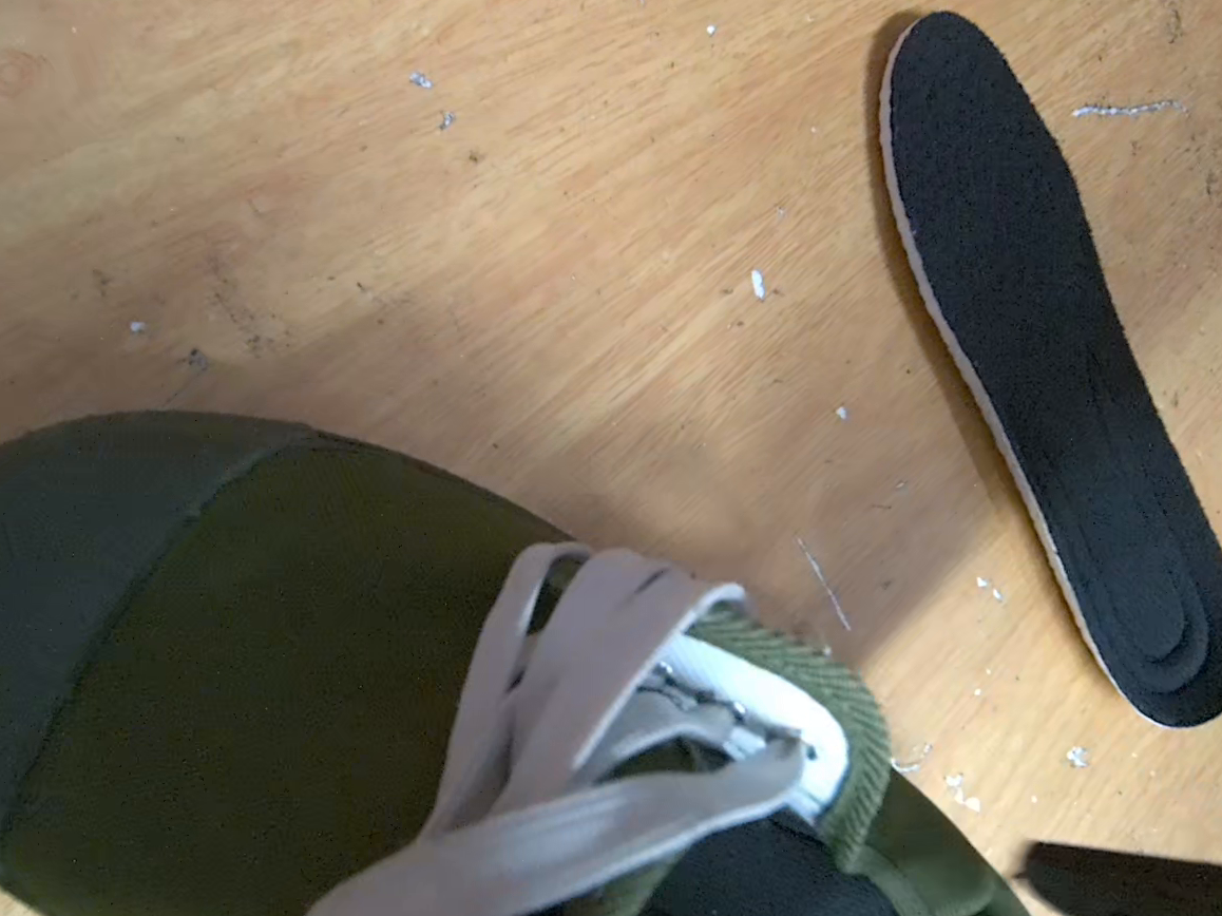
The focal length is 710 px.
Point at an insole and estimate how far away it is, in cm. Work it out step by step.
Position in the image: (991, 216)
Endpoints: (913, 25), (1193, 724)
Size in pixels = sqrt((1193 - 913)^2 + (724 - 25)^2) = 753 px
Actual size: about 24.1 cm
Depth = focal length * actual size / size in pixels = 710 * 24.1 / 753 = 22.7 cm
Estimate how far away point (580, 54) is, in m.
0.199
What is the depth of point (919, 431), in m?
0.231
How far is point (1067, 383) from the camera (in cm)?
24.4
